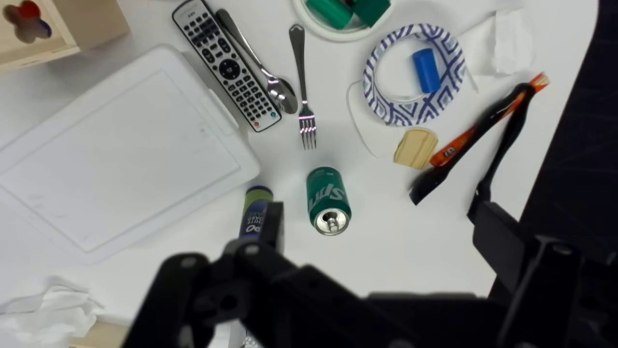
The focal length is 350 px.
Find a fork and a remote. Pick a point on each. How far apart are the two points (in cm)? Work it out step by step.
Fork: at (297, 30), depth ≈ 50.1 cm
Remote: at (194, 17), depth ≈ 46.5 cm
Difference across the image ≈ 13.3 cm
Depth difference = 50.1 − 46.5 = 3.6 cm
Straight-line distance = √(difference across the image² + depth difference²) = √(13.3² + 3.6²) = 13.8 cm
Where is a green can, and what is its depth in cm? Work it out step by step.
Position in the image: (329, 209)
Edges: (307, 206), (347, 195)
Span in pixels = √((347 − 307)² + (206 − 195)²) = 41 px
Real span ≈ 6.3 cm
Depth = focal length × real span ÷ span in pixels = 350 × 6.3 ÷ 41 = 53.8 cm
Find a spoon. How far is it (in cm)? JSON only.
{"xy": [280, 90], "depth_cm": 53.1}
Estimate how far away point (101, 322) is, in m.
0.765
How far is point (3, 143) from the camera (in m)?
0.554
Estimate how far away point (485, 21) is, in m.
0.517
